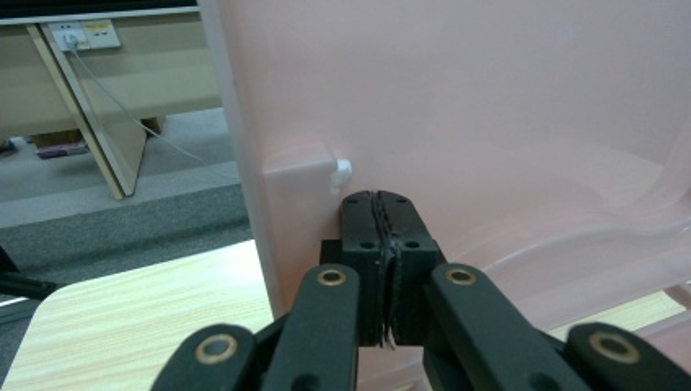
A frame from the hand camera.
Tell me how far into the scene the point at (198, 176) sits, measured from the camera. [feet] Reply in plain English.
The camera's distance to the point at (198, 176) comes out to 5.2 feet.
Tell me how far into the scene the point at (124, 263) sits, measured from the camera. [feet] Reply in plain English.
The camera's distance to the point at (124, 263) comes out to 3.9 feet.
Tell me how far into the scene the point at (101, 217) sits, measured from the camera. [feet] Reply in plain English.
The camera's distance to the point at (101, 217) comes out to 4.5 feet.
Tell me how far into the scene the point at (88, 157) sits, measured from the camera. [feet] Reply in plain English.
The camera's distance to the point at (88, 157) comes out to 5.7 feet.
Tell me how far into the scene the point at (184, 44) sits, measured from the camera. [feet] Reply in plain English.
The camera's distance to the point at (184, 44) comes out to 4.0 feet.
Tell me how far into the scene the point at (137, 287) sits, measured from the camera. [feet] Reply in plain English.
The camera's distance to the point at (137, 287) comes out to 1.1 feet.
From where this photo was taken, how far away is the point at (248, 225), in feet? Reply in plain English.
The camera's distance to the point at (248, 225) comes out to 4.3 feet.
